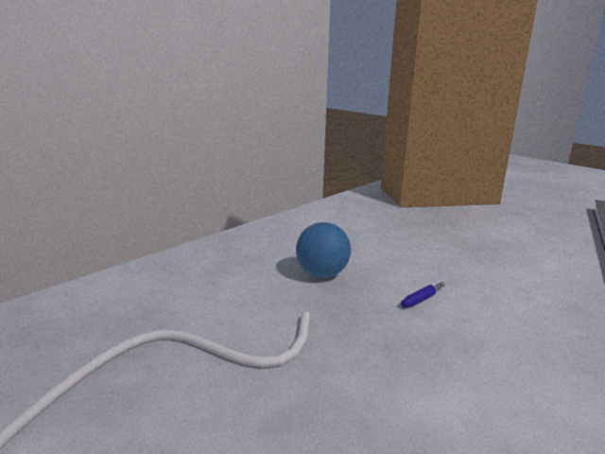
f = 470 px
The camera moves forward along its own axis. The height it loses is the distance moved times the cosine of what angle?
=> 68°
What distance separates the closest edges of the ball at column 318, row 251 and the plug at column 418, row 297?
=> 4.8 cm
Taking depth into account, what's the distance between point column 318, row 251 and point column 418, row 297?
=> 7.2 cm
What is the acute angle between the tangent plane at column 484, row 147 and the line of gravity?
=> 0°
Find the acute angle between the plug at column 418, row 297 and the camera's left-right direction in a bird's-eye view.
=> 41°
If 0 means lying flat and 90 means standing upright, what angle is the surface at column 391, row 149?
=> 90°
